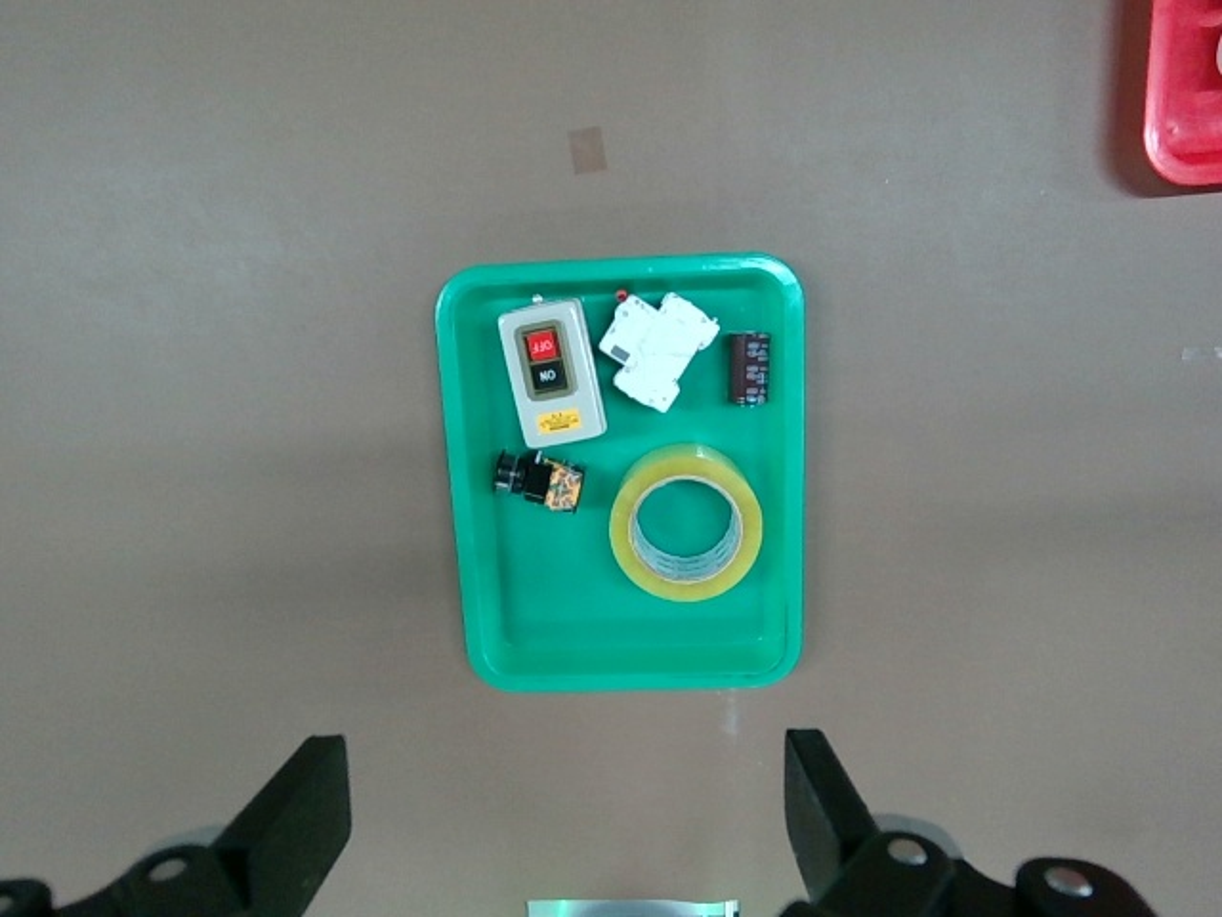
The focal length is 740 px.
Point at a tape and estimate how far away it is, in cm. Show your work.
Pixel: (697, 577)
Edge pixels: (630, 469), (740, 580)
Size in the image = sqrt((740 - 630)^2 + (580 - 469)^2) = 156 px
Real size: about 11.5 cm
Distance = focal length * real size / size in the image = 740 * 11.5 / 156 = 54.6 cm
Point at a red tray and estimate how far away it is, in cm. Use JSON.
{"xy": [1180, 62], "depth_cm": 49.2}
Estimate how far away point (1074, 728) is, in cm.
61.2
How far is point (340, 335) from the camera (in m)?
0.564
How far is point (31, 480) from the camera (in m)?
0.603
